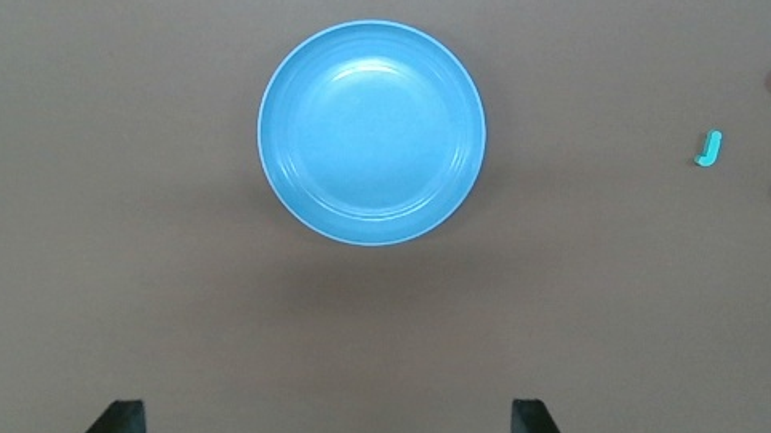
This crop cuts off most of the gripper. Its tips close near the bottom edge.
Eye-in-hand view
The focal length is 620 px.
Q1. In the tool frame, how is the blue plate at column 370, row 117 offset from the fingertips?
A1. Right 0.4 in, up 3.3 in, forward 15.6 in

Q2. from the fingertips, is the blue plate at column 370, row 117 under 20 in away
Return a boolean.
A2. True

